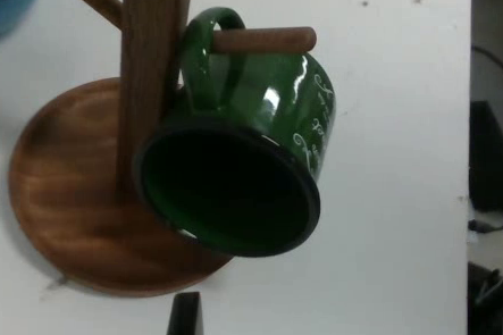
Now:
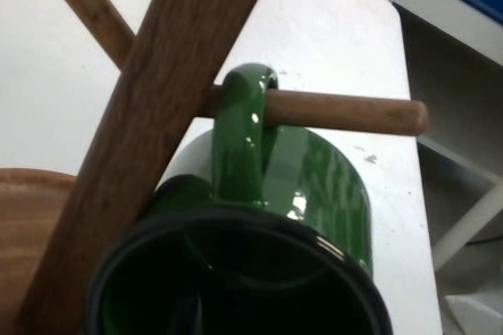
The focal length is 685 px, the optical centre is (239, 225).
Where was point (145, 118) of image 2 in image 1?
[142, 63]
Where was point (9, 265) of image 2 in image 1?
[107, 150]
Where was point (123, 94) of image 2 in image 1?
[126, 51]
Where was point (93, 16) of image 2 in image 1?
[97, 4]
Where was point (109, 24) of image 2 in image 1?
[108, 7]
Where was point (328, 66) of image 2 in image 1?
out of view
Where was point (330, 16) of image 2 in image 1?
out of view
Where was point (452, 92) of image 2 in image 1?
out of view
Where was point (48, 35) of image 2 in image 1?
out of view
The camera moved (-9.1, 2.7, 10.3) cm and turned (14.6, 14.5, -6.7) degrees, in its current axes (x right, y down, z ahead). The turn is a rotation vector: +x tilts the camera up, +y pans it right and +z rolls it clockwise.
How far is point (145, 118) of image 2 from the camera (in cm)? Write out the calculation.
Same point in image 1: (142, 63)
Lens distortion: small
With the camera's turn undone = (142, 63) rotated by (-14.6, -14.5, 6.7) degrees = (-30, 215)
Parallax in x = -30 - 145 = -175 px
Pixels from centre = -30 - 239 = -269 px
Depth = (focal length * move right - pixels from centre * move ahead) / parallax = (685 * (-9.1) - (-269) * 10.3) / (-175) = (-6233.5 - (-2770.7)) / (-175) = -3462.8 / (-175) = 19.8 cm
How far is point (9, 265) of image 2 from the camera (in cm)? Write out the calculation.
Same point in image 1: (107, 150)
Lens distortion: small
With the camera's turn undone = (107, 150) rotated by (-14.6, -14.5, 6.7) degrees = (-87, 300)
Parallax in x = -87 - 9 = -96 px
Pixels from centre = -87 - 239 = -326 px
Depth = (focal length * move right - pixels from centre * move ahead) / parallax = (685 * (-9.1) - (-326) * 10.3) / (-96) = (-6233.5 - (-3357.8)) / (-96) = -2875.7 / (-96) = 30.0 cm
